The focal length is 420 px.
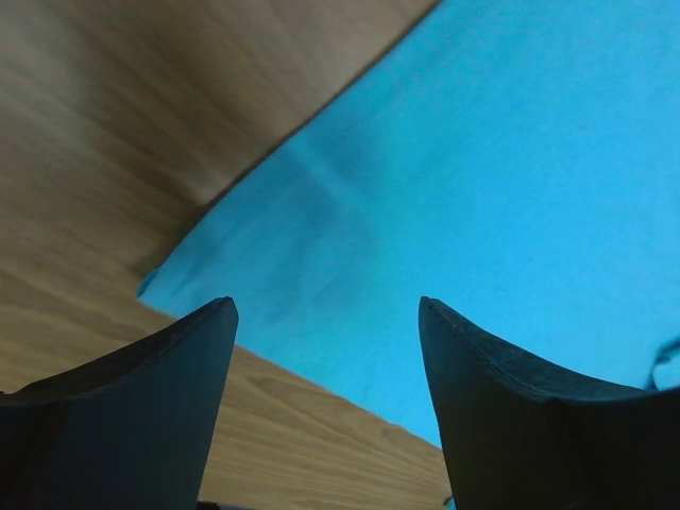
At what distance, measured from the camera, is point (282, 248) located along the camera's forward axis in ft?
0.566

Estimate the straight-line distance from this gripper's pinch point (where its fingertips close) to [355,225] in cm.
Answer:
4.4

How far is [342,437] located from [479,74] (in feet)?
0.757

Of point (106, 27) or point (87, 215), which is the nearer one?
point (106, 27)

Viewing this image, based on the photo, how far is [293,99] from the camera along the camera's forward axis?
0.463ft

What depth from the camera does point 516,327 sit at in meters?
0.267

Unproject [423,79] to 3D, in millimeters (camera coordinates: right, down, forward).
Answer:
(29, -66, 150)

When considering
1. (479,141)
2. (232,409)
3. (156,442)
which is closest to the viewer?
(156,442)

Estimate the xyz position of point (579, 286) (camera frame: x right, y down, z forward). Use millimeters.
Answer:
(150, 16, 262)

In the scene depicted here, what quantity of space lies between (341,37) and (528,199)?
12.1 cm

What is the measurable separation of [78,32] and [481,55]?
130 millimetres

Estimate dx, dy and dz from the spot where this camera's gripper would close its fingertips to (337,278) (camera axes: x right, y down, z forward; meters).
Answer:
(0.003, -0.008, 0.043)

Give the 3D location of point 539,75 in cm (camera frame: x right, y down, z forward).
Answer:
(7.8, -7.4, 16.4)

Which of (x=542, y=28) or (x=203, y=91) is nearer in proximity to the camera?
(x=203, y=91)

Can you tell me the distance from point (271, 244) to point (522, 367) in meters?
0.112

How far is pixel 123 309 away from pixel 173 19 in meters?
0.109

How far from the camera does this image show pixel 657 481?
0.146ft

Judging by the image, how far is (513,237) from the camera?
0.215m

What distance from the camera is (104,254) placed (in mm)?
151

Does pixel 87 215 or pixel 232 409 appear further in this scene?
pixel 232 409

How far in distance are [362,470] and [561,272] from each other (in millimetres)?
205

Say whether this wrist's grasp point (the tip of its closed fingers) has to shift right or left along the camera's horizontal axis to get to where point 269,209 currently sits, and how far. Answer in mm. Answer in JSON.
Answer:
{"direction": "left", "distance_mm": 23}

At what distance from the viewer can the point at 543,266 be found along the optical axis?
0.238 metres

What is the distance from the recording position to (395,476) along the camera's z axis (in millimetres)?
343

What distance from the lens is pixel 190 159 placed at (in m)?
0.142

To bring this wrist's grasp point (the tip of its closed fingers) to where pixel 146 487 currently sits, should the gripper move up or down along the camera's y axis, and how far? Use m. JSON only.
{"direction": "down", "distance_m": 0.031}

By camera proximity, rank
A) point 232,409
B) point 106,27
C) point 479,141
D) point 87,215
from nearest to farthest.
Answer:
point 106,27 → point 87,215 → point 479,141 → point 232,409
